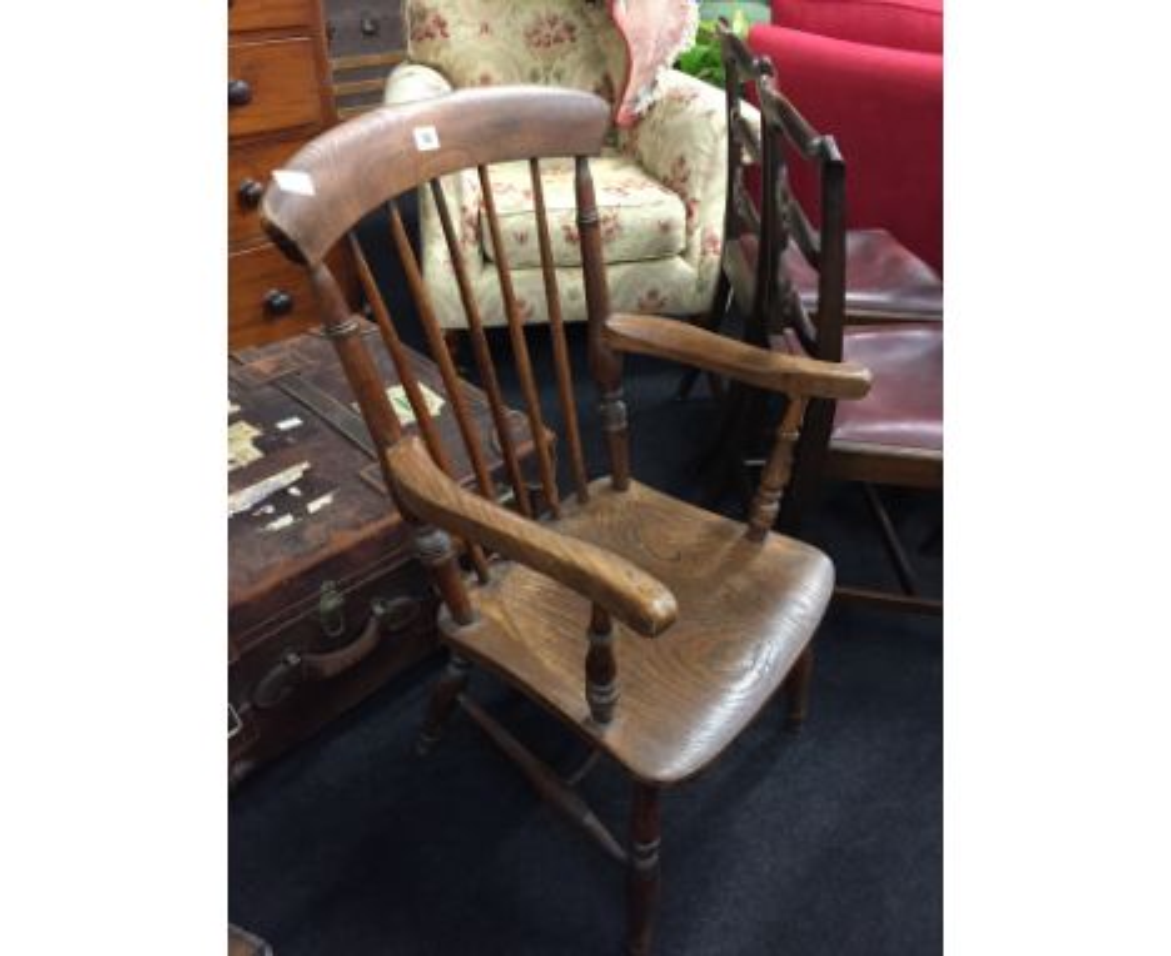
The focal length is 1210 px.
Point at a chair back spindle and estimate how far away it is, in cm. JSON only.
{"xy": [519, 349], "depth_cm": 172.4}
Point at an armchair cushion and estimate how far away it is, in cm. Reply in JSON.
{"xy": [619, 213], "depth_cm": 260.4}
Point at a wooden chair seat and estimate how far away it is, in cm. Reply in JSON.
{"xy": [676, 664], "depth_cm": 157.3}
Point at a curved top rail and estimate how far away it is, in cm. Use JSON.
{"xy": [419, 156], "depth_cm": 151.9}
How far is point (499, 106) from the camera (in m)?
1.58
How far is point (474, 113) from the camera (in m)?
1.56
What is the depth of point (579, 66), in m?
3.00
